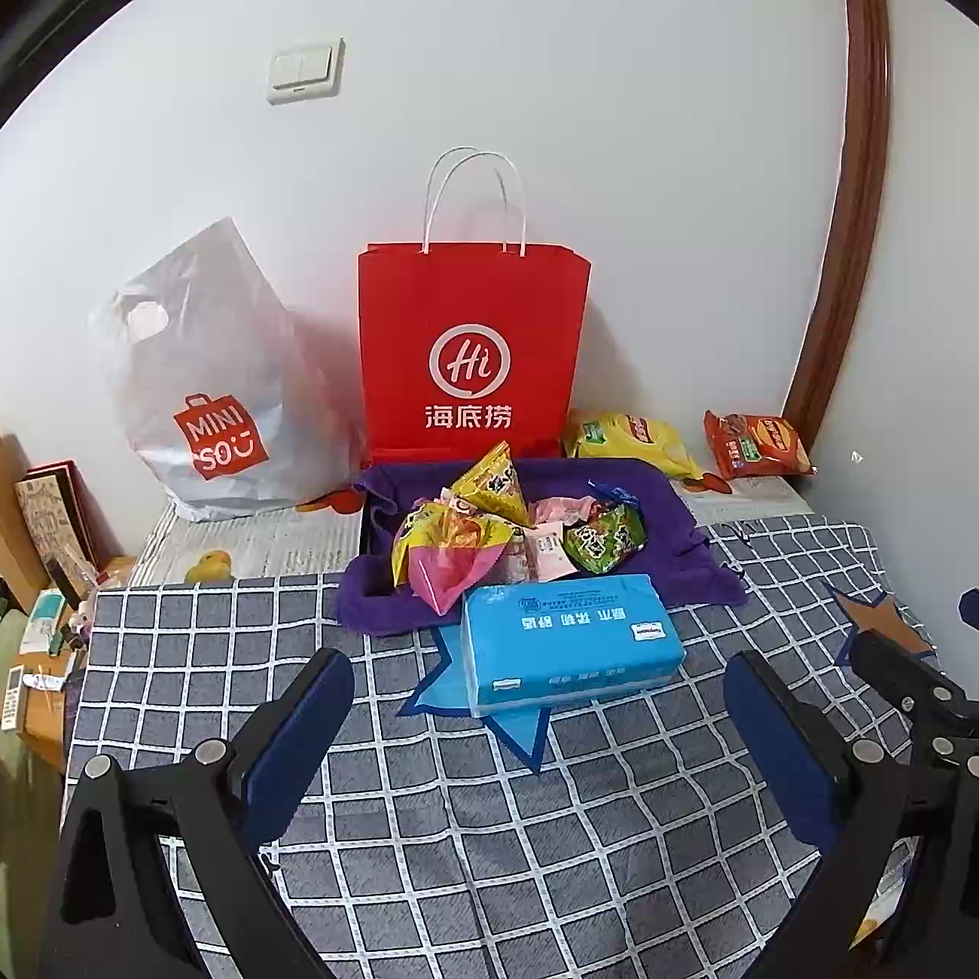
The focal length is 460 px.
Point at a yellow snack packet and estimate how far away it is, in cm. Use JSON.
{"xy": [490, 484], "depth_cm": 44.7}
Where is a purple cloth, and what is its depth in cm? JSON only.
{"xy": [678, 559], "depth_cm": 46.6}
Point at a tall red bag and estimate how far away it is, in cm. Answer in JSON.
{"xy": [469, 331], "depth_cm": 43.5}
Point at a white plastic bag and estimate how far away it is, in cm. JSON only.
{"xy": [222, 409], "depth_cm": 36.7}
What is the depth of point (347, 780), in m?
0.26
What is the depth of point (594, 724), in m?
0.33
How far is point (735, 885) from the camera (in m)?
0.23
